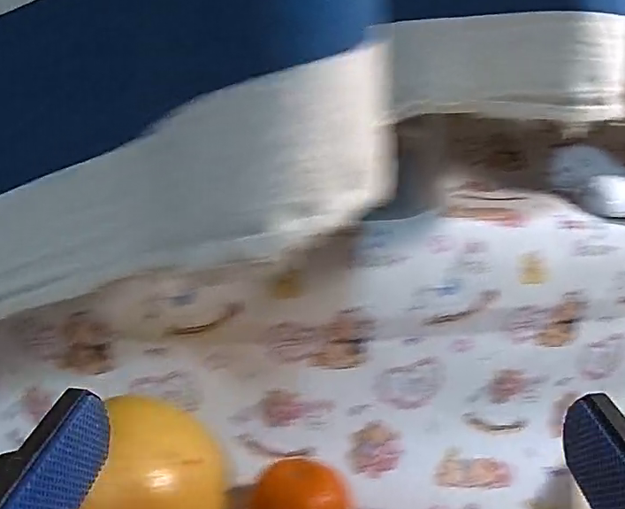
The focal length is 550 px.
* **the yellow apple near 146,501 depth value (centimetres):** 18.5
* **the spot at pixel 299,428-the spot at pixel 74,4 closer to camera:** spot at pixel 74,4
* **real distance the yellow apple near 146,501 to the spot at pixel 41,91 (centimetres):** 15.5
